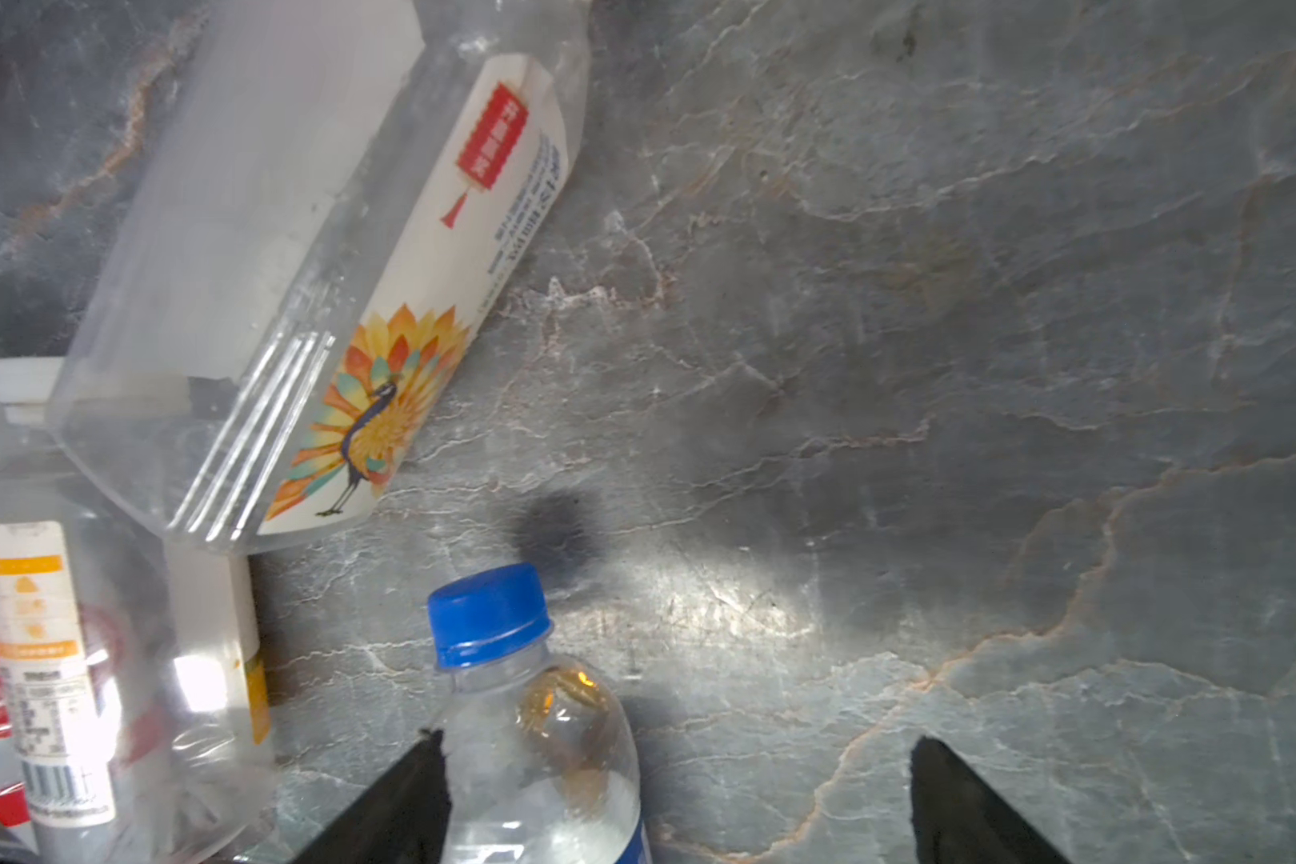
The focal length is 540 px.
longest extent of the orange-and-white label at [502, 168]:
11.5cm
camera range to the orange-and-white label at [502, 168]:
11.6cm
